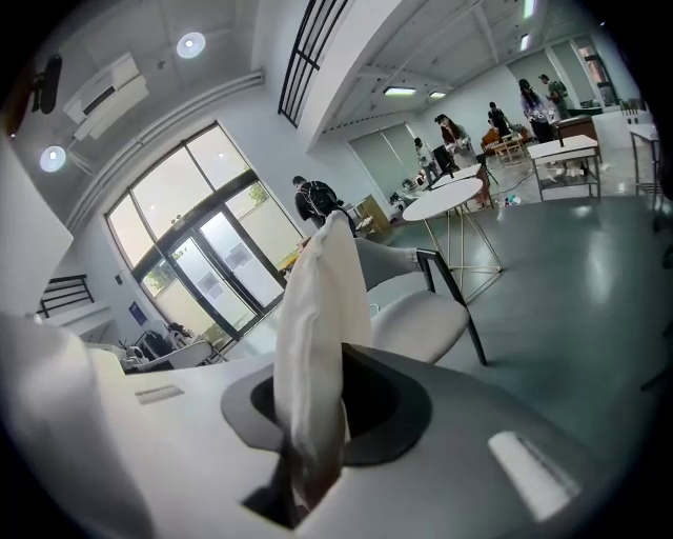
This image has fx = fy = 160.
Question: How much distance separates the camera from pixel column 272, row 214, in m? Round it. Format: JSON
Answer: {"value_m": 3.2}

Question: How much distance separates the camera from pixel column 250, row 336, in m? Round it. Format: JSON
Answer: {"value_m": 2.8}

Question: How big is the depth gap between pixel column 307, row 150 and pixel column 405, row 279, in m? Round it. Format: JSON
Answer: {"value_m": 1.5}

